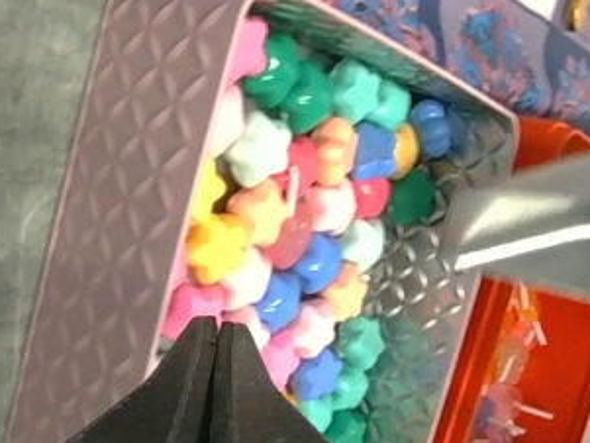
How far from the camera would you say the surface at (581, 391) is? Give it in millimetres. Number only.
475

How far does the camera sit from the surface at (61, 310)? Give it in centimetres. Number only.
21.1

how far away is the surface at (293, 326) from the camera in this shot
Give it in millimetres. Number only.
288

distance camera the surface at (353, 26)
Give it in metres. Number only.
0.218

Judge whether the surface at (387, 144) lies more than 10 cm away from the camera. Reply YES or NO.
YES

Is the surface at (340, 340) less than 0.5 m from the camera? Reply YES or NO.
YES

